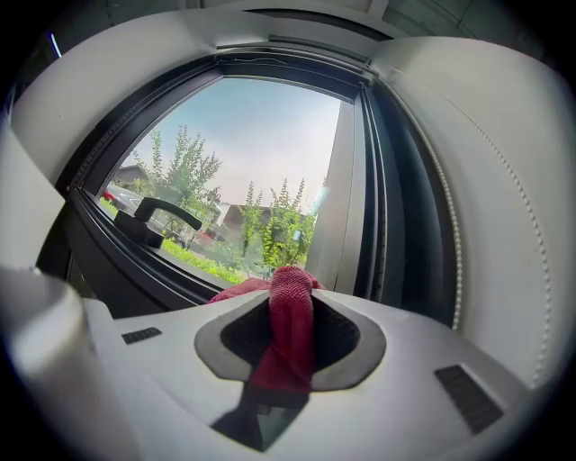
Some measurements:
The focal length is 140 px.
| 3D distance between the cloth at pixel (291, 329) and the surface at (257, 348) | 2.9 centimeters |
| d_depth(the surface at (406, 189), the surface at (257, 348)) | 7.2 centimeters |
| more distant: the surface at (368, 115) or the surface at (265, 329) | the surface at (368, 115) |
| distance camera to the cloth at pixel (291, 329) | 7.5 centimeters |
